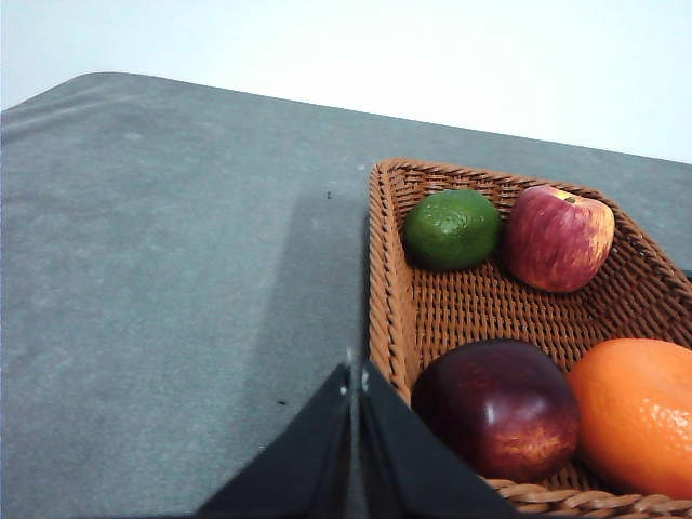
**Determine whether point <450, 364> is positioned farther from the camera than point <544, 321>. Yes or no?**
no

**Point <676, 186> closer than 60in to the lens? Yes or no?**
yes

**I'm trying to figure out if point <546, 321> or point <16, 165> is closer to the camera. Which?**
point <546, 321>

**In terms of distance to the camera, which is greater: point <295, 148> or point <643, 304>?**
point <295, 148>

